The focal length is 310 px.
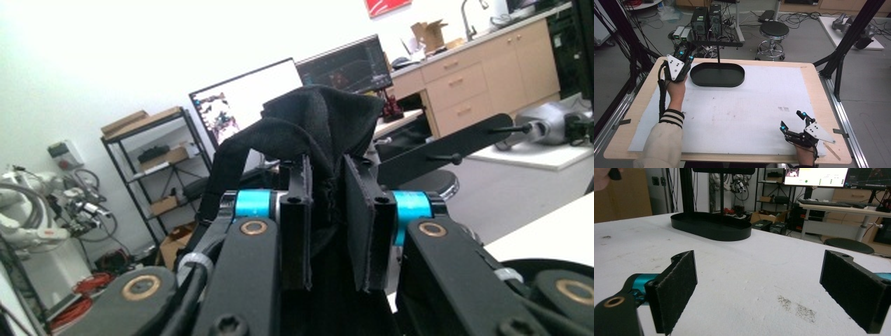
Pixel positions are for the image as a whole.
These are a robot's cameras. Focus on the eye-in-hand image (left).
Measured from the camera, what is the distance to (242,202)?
8.2 centimetres

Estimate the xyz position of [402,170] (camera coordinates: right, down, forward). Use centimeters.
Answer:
(9.1, 0.2, 26.1)

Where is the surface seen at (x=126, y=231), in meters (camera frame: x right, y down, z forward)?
(-1.598, 0.597, 2.835)

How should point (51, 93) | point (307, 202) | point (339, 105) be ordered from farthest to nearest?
point (51, 93), point (339, 105), point (307, 202)

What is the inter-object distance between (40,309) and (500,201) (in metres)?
2.97

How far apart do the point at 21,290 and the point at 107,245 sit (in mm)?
895

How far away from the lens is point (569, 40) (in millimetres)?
2833

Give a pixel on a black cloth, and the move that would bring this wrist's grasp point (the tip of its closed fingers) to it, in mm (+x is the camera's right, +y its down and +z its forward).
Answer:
[315, 122], offset (-4, -22, -16)

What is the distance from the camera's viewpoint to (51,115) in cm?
265.6

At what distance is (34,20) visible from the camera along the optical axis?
2.54 m

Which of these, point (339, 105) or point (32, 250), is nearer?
point (339, 105)

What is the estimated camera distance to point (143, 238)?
112.66 inches

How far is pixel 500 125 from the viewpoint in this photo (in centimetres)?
27.8

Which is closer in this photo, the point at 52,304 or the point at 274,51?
the point at 52,304

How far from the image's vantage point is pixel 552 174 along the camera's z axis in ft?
5.94

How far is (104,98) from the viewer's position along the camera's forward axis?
8.903ft

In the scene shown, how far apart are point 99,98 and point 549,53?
13.630 feet

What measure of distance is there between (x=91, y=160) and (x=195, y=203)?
39.35 inches
